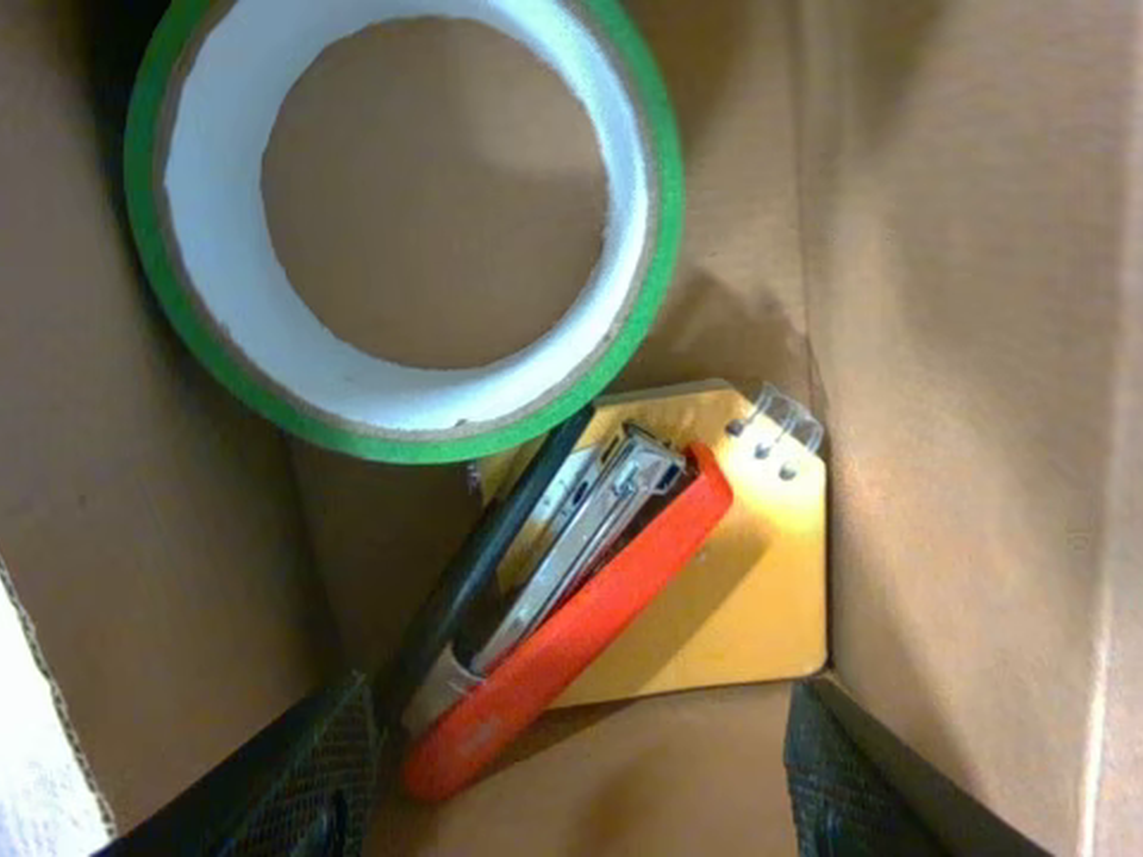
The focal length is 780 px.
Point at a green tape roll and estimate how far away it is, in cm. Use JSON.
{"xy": [386, 413], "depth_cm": 14.2}
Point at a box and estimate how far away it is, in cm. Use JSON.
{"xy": [1015, 251], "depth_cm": 11.0}
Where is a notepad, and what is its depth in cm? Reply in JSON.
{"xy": [729, 629], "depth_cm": 19.3}
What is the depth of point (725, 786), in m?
0.173
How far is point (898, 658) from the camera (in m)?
0.166
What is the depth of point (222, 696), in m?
0.137
